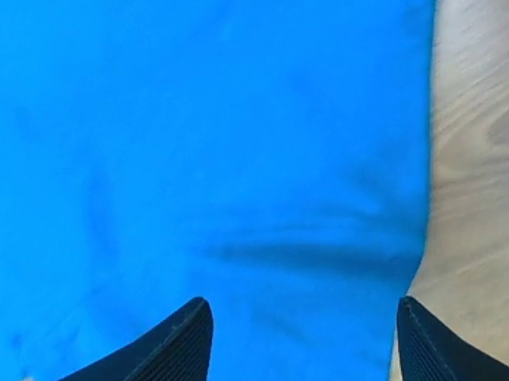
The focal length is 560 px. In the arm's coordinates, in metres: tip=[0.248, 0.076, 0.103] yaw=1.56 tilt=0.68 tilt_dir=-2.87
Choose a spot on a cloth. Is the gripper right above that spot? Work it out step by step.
Cloth: at (144, 103)
Going straight down, the gripper lands at: (353, 240)
Gap right in the picture: about -0.090 m
Gap up in the picture: about 0.057 m
Picture right, in the arm's axes = (cos(yaw), sin(yaw)) = (cos(1.56), sin(1.56)) = (0.011, 1.000)
Picture up, in the arm's axes = (-sin(yaw), cos(yaw)) = (-1.000, 0.011)
Move = gap right * picture right + gap up * picture up = -0.090 * (0.011, 1.000) + 0.057 * (-1.000, 0.011) = (-0.058, -0.089) m
Goal = tip + move = (0.248, 0.076) + (-0.058, -0.089) = (0.190, -0.013) m
Distance to move = sqrt((-0.058)^2 + (-0.089)^2) = 0.106 m
Lined up (within 0.02 m)? 0.106 >= 0.02, so no
